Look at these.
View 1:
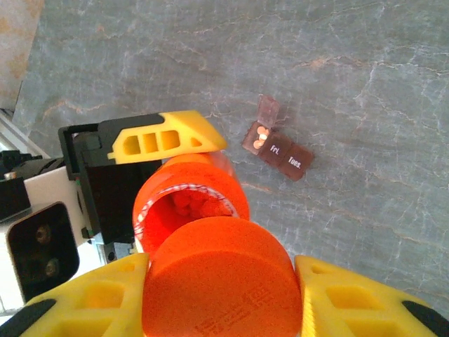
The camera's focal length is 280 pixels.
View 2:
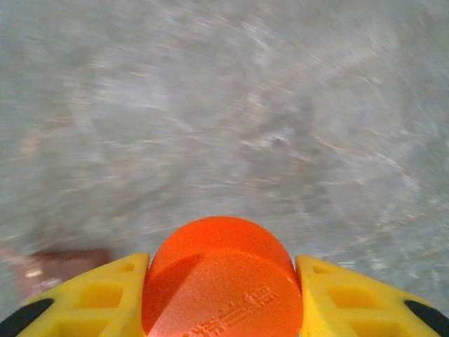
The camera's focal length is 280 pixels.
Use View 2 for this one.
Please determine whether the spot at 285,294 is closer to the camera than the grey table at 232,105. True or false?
True.
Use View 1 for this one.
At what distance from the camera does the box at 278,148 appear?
I'd say 32.9 cm.
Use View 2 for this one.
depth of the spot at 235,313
Looks like 7.2 cm.
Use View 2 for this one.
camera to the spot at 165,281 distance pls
Looks like 7.2 cm.
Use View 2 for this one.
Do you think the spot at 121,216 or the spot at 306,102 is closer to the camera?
The spot at 306,102.
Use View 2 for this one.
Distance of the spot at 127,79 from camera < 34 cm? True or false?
True.
